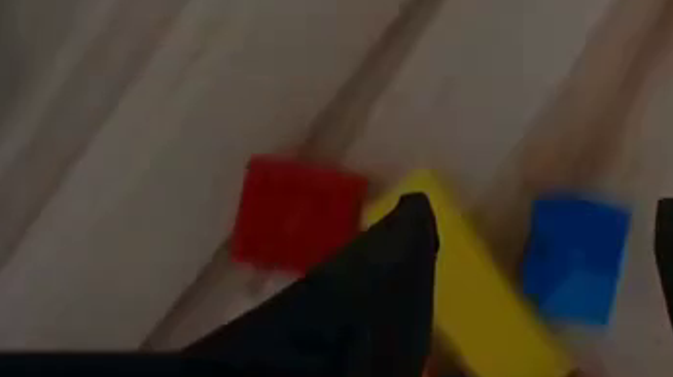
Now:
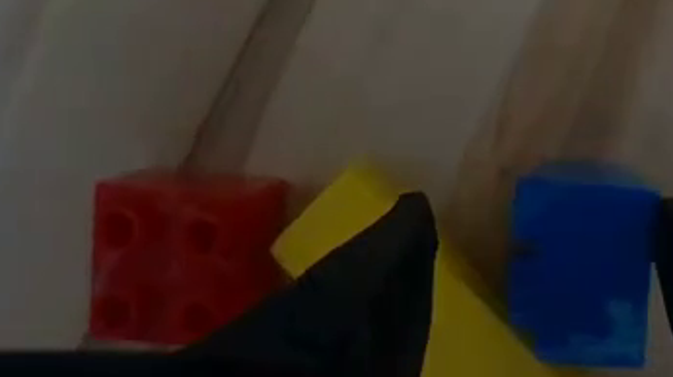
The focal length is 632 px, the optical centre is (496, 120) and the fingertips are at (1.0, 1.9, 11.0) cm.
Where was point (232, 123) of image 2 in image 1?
[337, 130]
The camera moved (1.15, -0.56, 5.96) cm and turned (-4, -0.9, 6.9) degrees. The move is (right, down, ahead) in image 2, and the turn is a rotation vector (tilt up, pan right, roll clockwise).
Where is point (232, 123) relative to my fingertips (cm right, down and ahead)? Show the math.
In image 1: (337, 130)
Lens distortion: small
Without the rotation = (337, 130) rotated by (4, 0.9, -6.9) degrees = (347, 104)
Disparity in x = 347 - 232 = 115 px
Pixels from centre = 347 - 496 = -149 px
Depth = (focal length * move right - pixels from centre * move ahead) / disparity = (632 * 1.15 - (-149) * 5.96) / 115 = (726.8 - (-888.04)) / 115 = 1614.84 / 115 = 14.0 cm
Right of the camera = (x - centre x) * depth / focal length = (232 - 496) * 14.0 / 632 = -5.8 cm
Down from the camera = (y - centre y) * depth / focal length = (123 - 120) * 14.0 / 632 = 0.1 cm
From the fingertips = (right, down, depth) - fingertips = (-5.8, 0.1, 14.0) - (1.0, 1.9, 11.0) = (-6.8, -1.8, 3.0) cm
Is that point where the fingertips would close? no
